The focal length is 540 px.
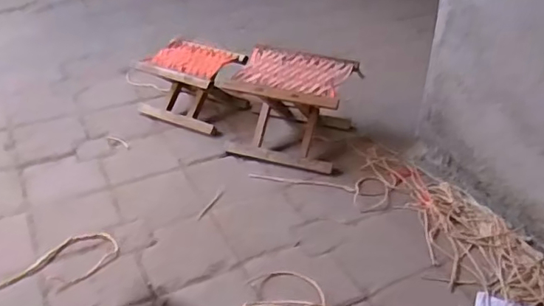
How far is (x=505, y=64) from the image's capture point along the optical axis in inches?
48.31

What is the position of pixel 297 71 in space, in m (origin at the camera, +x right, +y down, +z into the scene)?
(0.072, -0.230, 1.538)

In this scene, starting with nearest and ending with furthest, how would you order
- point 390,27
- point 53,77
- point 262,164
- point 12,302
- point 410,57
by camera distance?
point 12,302 < point 262,164 < point 53,77 < point 410,57 < point 390,27

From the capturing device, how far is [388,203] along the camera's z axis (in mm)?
1420

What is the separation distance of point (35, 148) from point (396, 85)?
4.452 feet

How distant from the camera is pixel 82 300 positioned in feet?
3.660

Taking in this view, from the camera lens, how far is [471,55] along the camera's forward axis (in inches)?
51.59

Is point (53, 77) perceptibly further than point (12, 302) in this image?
Yes

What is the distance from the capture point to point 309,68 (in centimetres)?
155.7

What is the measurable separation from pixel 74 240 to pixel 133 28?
1323 millimetres

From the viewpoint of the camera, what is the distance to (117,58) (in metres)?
2.116

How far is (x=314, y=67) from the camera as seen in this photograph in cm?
157.1

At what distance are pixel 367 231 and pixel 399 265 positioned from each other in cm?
12.6

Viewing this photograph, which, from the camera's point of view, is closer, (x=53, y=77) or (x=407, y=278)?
(x=407, y=278)

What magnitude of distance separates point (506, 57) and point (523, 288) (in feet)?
1.728

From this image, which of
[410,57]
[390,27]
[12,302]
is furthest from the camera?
[390,27]

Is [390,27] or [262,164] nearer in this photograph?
[262,164]

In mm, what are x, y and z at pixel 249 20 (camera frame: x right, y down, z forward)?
(-111, -648, 2657)

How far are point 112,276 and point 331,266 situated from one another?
0.488m

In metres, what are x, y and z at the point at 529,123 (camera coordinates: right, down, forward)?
(0.586, -0.067, 1.217)

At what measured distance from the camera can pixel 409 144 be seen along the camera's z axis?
63.16 inches

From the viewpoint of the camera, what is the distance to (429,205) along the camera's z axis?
1.405 metres

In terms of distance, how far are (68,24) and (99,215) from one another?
1.303 m
